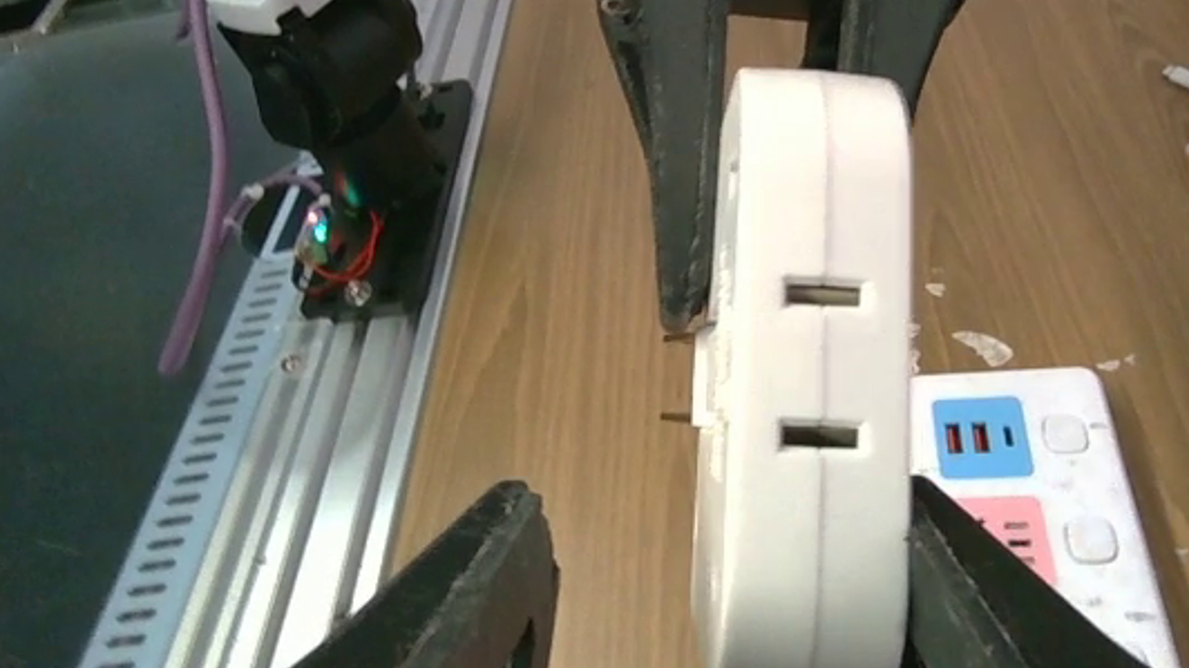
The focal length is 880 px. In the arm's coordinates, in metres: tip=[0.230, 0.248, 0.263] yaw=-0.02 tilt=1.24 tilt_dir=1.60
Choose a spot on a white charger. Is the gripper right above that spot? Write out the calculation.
White charger: at (803, 347)
Where the gripper would land: (714, 529)
Offset right in the picture ≈ 0.012 m
Offset up in the picture ≈ 0.004 m
Picture right, in the arm's axes = (cos(yaw), sin(yaw)) = (cos(-0.02), sin(-0.02)) = (1.000, -0.020)
Picture up, in the arm's axes = (-sin(yaw), cos(yaw)) = (0.020, 1.000)
Move = offset right * picture right + offset up * picture up = 0.012 * (1.000, -0.020) + 0.004 * (0.020, 1.000) = (0.012, 0.004) m
Target = tip + move = (0.230, 0.248) + (0.012, 0.004) = (0.242, 0.252) m
Distance to move = sqrt(0.012^2 + 0.004^2) = 0.013 m
Lined up (within 0.02 m)? 0.013 < 0.02, so yes
